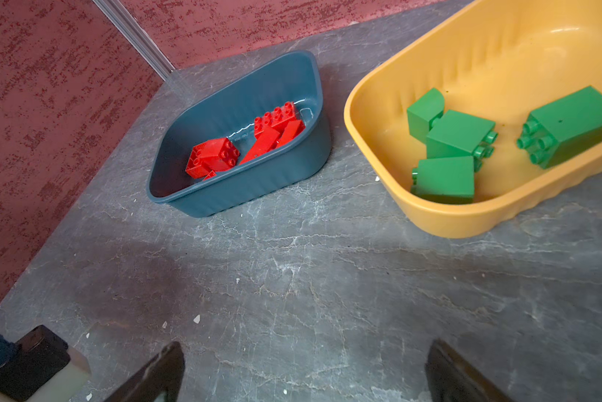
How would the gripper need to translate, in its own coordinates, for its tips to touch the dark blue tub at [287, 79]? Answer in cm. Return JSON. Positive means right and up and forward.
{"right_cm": -1, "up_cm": 9, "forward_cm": 32}
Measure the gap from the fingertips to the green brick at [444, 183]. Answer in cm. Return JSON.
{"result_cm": 16}
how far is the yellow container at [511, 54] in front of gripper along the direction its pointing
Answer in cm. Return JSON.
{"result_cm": 23}
